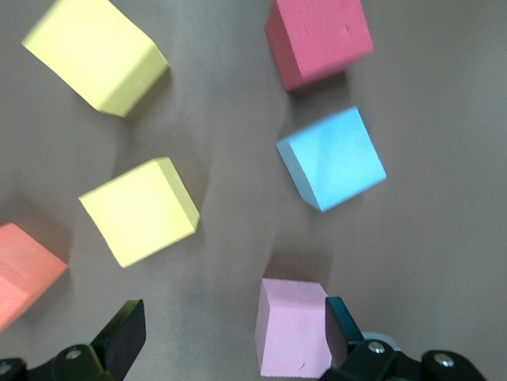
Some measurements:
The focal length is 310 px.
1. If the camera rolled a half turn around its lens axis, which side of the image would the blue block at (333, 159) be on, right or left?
left
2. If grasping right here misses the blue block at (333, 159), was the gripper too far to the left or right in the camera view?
left
